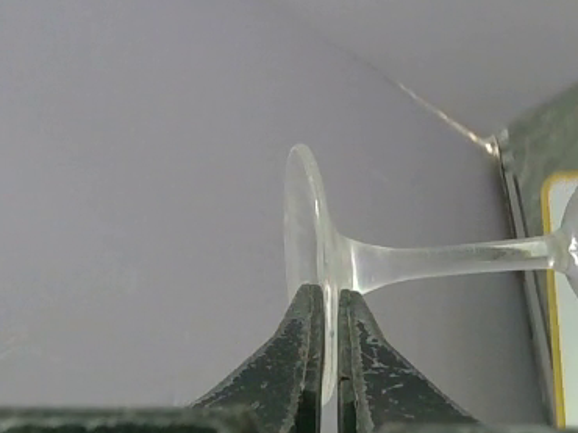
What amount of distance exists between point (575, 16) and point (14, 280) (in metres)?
0.609

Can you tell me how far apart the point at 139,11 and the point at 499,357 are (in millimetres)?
476

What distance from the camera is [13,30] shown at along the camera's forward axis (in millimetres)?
416

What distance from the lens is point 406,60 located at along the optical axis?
2.328 feet

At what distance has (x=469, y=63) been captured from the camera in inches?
27.89

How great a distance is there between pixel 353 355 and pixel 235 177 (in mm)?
398

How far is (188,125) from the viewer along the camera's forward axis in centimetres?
48.3

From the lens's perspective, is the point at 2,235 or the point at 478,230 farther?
the point at 478,230

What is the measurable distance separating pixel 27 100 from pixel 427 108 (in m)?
0.495

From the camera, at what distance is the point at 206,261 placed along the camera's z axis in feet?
1.442

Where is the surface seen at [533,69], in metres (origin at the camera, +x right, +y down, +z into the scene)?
(0.294, -0.177, 0.714)

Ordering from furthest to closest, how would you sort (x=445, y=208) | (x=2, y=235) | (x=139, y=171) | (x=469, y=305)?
(x=445, y=208), (x=469, y=305), (x=139, y=171), (x=2, y=235)

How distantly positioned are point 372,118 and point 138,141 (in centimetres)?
29.8

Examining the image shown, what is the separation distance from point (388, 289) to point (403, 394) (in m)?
0.479

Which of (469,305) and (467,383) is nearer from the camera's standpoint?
(467,383)

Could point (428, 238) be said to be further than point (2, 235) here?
Yes

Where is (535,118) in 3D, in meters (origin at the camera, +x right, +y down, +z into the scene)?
(0.314, -0.126, 0.758)

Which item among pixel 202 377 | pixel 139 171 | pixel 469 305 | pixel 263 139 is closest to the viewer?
pixel 202 377

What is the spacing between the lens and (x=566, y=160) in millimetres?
697

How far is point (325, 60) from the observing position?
650mm

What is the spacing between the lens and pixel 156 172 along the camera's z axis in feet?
1.457

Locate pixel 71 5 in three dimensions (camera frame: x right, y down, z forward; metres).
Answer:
(-0.158, -0.153, 0.458)

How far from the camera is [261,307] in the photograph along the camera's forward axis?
1.487 feet
